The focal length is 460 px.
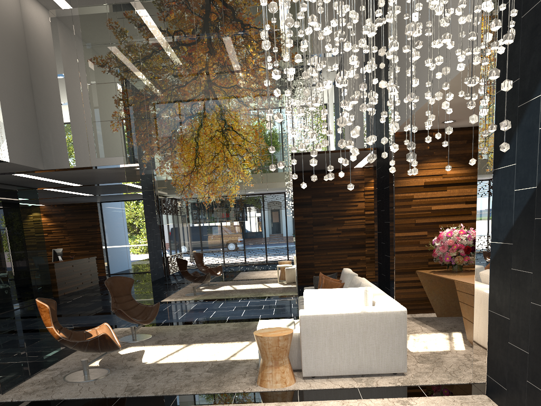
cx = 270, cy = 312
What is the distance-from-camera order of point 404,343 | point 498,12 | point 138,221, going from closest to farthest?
1. point 498,12
2. point 404,343
3. point 138,221

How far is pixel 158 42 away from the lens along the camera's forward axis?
714 cm

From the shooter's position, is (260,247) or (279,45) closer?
(279,45)

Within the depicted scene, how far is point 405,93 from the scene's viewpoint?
603cm

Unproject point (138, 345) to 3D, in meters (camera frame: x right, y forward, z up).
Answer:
(-1.83, 6.33, -0.46)

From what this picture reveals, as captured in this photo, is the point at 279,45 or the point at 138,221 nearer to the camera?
the point at 279,45

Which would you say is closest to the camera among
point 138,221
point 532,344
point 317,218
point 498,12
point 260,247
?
point 532,344

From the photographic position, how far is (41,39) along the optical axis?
8067 mm

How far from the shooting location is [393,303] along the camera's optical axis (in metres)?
4.63

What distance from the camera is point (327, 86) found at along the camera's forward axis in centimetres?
247

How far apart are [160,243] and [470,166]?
18.0 feet

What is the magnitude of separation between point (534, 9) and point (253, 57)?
16.7 ft

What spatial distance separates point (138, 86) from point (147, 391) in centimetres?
529

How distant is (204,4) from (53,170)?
13.3ft

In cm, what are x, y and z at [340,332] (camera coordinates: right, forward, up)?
(68, 442, -19)

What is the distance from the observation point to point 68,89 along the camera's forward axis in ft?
26.9

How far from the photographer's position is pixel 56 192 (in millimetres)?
12861

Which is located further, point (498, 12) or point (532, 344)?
point (498, 12)

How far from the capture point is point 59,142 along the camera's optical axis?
27.5 ft

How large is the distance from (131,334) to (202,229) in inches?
108

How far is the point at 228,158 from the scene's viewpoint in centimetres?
742

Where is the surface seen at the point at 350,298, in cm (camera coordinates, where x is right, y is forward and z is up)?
(80, 458, 14)

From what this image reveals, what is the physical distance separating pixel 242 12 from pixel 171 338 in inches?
201
